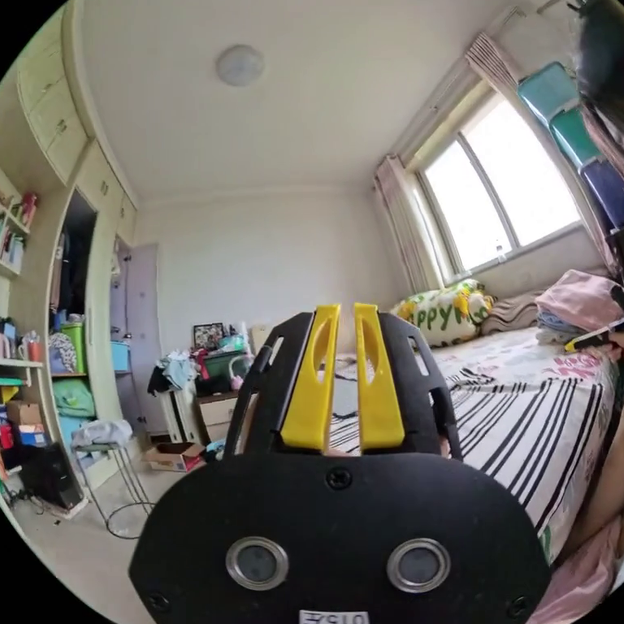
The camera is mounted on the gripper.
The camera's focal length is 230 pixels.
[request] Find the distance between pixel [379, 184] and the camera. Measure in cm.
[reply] Approx. 273.3 cm
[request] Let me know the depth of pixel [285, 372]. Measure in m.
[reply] Approx. 0.084 m
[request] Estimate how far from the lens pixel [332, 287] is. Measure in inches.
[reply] Approx. 108.8 in
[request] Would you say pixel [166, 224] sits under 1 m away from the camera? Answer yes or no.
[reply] No
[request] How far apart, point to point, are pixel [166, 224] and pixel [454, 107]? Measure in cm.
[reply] Approx. 356.8 cm
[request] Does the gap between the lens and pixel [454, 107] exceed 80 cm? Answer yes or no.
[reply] Yes
